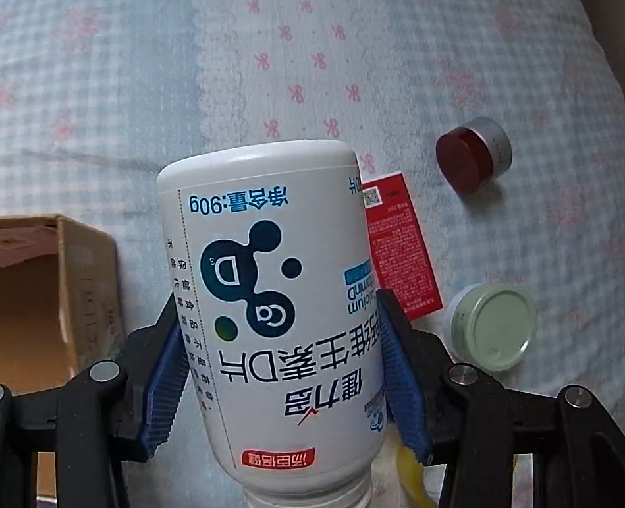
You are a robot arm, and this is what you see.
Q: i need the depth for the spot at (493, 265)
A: 33.0 cm.
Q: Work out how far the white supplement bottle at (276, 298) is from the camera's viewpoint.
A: 8.8 cm.
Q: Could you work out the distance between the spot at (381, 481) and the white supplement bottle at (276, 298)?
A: 29.0 cm.
